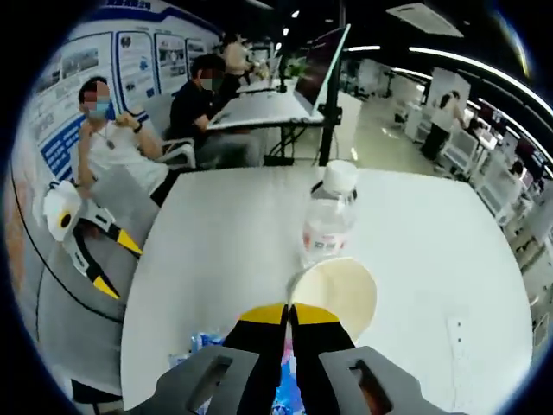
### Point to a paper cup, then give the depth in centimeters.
(339, 294), 12.6 centimetres

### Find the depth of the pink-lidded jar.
not visible

